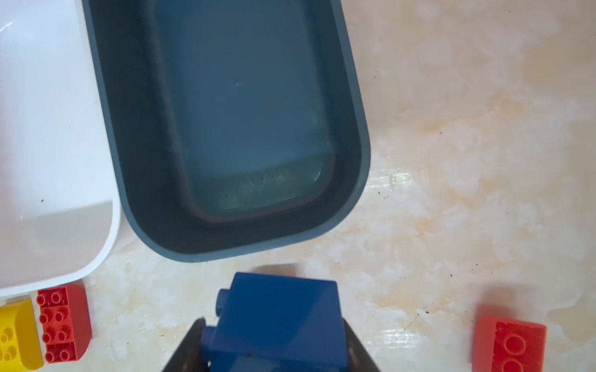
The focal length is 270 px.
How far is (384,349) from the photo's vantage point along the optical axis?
231 mm

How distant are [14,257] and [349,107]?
30.7 cm

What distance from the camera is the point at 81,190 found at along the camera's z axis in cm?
23.5

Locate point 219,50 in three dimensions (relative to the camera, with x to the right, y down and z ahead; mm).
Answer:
(-69, -110, 227)

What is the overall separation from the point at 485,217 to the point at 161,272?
0.893ft

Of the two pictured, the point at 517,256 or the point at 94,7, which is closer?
the point at 94,7

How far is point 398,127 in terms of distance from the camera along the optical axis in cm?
22.5

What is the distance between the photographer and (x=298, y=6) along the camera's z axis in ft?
0.723

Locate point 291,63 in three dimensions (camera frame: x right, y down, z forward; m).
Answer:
(-0.006, -0.095, 0.224)

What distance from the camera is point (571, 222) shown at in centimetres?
22.3

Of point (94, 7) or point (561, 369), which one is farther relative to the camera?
point (561, 369)

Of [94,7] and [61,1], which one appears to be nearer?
[94,7]

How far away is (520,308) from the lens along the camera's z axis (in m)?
0.227

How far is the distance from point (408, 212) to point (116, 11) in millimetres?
272

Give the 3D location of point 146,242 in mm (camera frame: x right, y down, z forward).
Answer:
(-100, 34, 168)

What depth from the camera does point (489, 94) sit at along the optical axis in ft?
0.728

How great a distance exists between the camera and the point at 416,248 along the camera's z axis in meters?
0.228

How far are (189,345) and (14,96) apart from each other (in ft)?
1.044

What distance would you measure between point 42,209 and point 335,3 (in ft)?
0.998

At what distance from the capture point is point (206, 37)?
22.7 centimetres

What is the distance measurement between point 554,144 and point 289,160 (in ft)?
0.637
